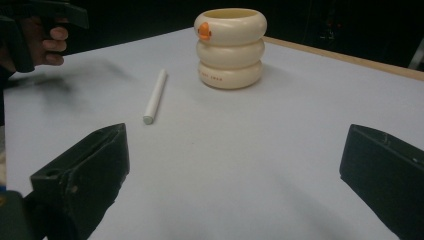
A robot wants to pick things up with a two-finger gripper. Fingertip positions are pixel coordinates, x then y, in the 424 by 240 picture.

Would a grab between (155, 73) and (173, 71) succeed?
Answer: No

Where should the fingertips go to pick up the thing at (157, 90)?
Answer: [[141, 94], [174, 92]]

